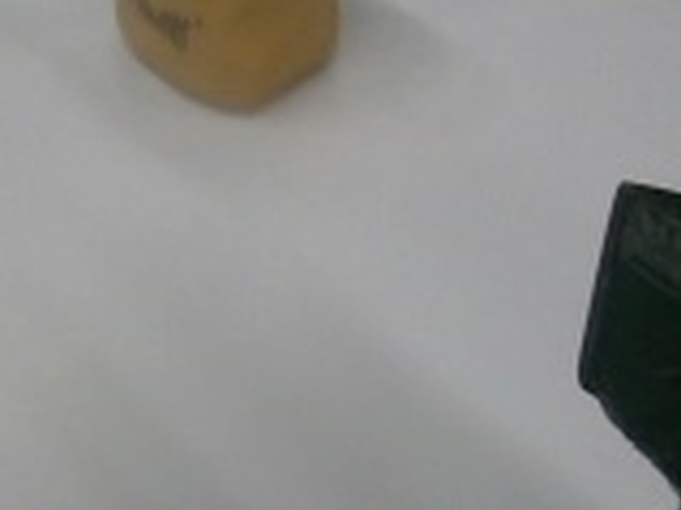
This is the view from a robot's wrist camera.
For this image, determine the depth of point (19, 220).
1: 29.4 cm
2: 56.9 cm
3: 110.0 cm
1: 29.4 cm
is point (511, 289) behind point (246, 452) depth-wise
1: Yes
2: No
1: Yes
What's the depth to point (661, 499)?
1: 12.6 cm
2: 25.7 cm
2: 25.7 cm
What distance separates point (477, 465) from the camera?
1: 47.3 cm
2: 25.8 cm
2: 25.8 cm
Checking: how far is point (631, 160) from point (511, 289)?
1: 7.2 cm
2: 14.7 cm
1: 7.2 cm
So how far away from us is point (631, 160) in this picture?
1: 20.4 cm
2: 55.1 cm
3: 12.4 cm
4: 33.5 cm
4: 33.5 cm
